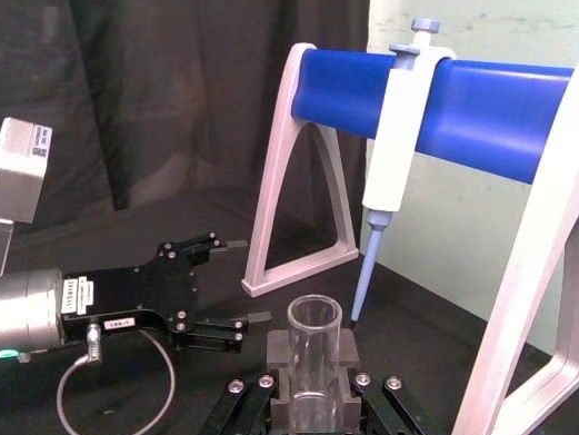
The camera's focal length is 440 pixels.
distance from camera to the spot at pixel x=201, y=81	749 mm
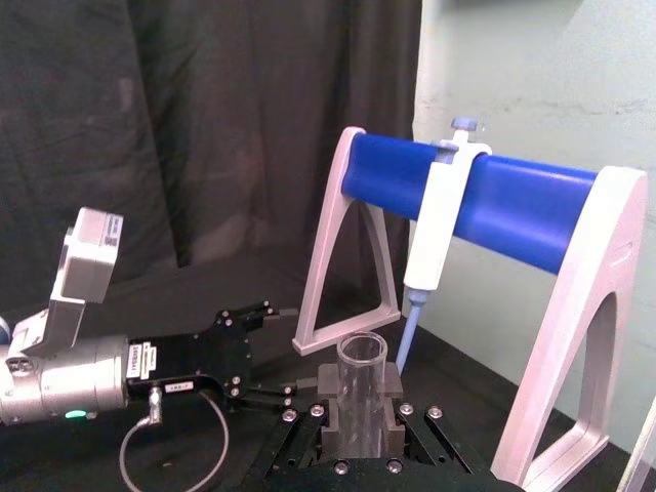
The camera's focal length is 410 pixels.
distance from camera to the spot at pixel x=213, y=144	719 mm
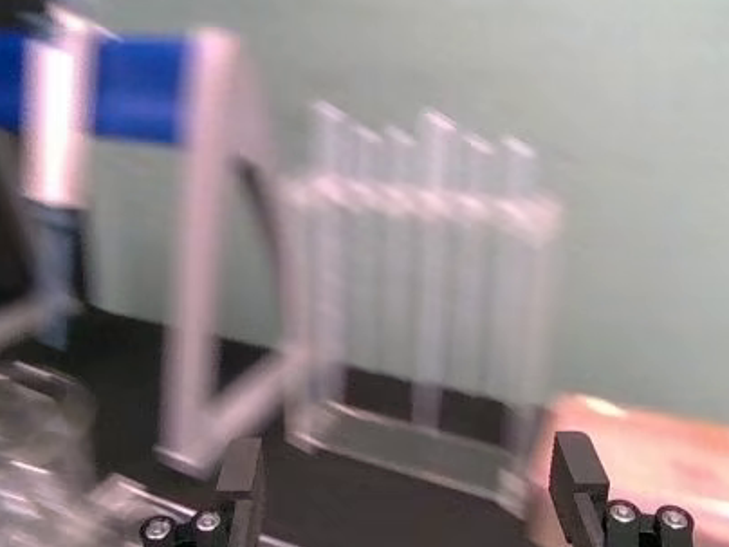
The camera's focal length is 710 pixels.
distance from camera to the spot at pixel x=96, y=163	1030 mm
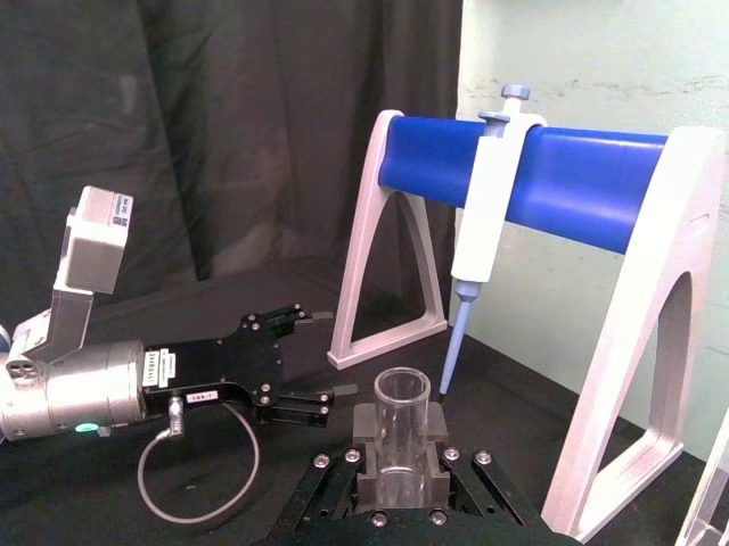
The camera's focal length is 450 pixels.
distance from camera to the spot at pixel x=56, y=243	617 mm
